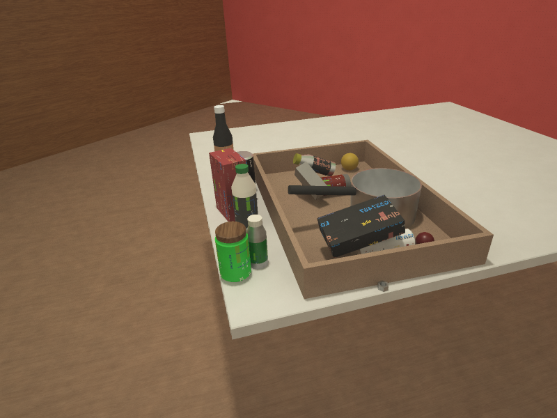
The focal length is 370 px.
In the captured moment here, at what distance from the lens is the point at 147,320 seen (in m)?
1.730

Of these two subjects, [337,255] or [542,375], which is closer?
[337,255]

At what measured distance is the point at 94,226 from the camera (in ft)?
8.143

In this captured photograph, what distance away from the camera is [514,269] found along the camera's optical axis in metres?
0.811

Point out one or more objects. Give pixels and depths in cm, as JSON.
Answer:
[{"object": "box", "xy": [361, 226], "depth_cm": 77.1}, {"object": "bottle", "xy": [257, 242], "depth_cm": 77.7}, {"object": "pot", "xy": [375, 187], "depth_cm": 103.0}, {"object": "jar", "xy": [232, 251], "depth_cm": 73.2}]

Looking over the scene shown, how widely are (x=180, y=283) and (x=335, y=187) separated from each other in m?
1.304

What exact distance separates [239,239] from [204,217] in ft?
6.064

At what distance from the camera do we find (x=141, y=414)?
1.339m

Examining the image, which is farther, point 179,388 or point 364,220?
point 179,388

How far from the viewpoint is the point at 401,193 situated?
39.69 inches

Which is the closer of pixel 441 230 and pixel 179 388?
pixel 441 230

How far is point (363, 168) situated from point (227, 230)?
65.5cm

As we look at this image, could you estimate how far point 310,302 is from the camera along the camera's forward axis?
0.718m

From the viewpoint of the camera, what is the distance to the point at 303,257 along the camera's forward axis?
28.31 inches

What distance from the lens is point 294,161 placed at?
1064 millimetres

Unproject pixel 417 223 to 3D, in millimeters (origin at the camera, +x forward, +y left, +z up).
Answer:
(939, -348, -36)

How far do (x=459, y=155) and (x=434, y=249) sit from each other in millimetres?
713

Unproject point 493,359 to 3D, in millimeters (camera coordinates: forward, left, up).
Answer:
(1480, -852, -593)
